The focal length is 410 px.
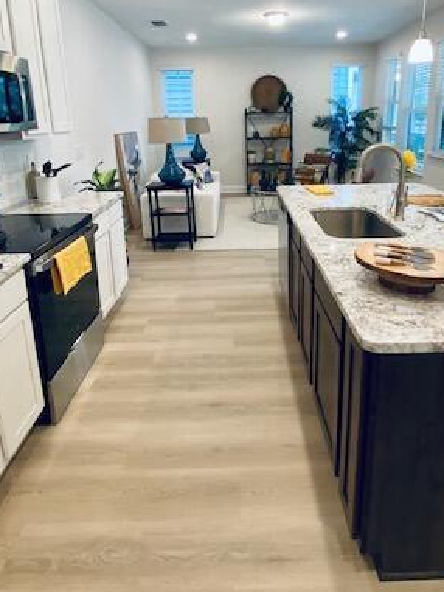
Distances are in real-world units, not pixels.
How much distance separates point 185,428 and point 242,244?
2.91 meters

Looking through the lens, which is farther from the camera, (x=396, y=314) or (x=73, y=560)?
(x=73, y=560)

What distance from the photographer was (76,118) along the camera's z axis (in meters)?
3.88

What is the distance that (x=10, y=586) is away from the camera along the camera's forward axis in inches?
63.1

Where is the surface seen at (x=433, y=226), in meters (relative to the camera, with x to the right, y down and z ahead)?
(1.11, -0.38, 2.04)

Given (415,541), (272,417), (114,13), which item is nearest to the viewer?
(415,541)

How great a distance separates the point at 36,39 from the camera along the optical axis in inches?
95.7

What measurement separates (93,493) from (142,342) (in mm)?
1139

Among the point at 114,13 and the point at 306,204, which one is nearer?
the point at 306,204

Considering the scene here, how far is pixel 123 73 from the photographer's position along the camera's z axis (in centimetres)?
546

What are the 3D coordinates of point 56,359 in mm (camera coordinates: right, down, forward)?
(-828, 288, 2195)

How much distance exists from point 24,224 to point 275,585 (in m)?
2.08

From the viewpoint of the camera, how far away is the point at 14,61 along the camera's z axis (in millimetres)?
2130

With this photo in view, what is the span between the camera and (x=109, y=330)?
123 inches

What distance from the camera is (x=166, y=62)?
7.09m

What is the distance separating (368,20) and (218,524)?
6230 millimetres

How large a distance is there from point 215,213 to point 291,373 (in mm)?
2893

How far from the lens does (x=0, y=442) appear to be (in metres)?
1.83

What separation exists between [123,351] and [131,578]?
1.43 metres

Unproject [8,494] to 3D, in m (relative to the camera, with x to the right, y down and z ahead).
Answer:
(-0.88, 0.79, 1.94)

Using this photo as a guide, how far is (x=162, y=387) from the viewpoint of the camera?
8.25ft

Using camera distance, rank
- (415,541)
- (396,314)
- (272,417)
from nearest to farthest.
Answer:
1. (396,314)
2. (415,541)
3. (272,417)

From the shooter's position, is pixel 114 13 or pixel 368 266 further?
pixel 114 13
